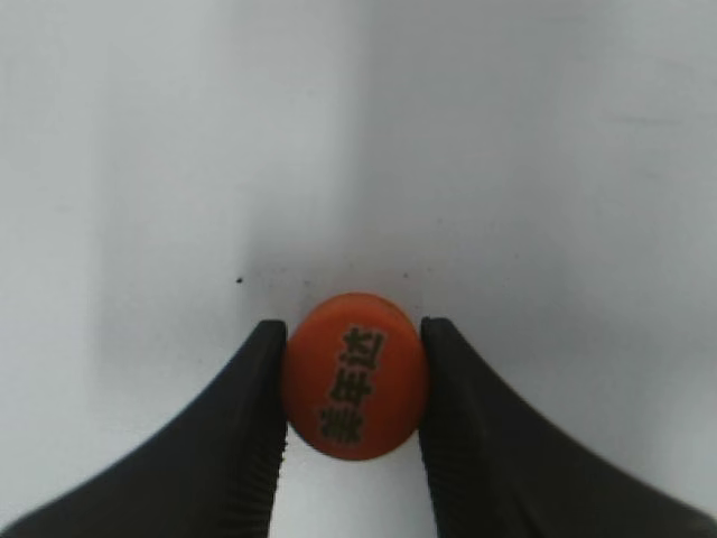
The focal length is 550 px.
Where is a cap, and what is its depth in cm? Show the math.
Pixel: (355, 376)
Opposite edges: (355, 293), (355, 461)
Apparent span = 461 − 293 = 168 px
Physical span ≈ 3.0 cm
Distance from the camera = focal length × physical span ÷ apparent span = 550 × 3.0 ÷ 168 = 9.8 cm
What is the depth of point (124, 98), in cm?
11.6
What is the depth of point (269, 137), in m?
0.116
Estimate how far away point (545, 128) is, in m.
0.114
